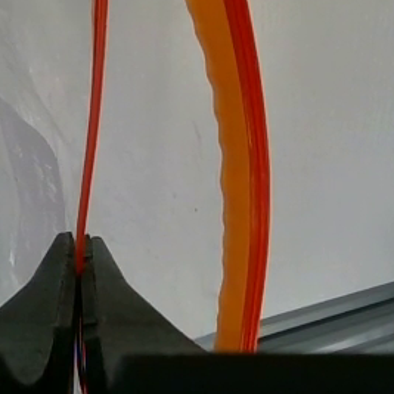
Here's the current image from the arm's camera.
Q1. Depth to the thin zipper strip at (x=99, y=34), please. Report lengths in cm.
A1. 27.1cm

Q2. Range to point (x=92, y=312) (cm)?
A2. 9.2cm

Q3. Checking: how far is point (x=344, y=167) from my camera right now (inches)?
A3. 15.6in

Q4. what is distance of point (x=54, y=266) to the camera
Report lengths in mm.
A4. 114mm

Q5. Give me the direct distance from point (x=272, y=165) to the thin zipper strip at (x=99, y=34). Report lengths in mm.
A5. 145mm

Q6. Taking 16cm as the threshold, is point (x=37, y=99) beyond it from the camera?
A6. Yep

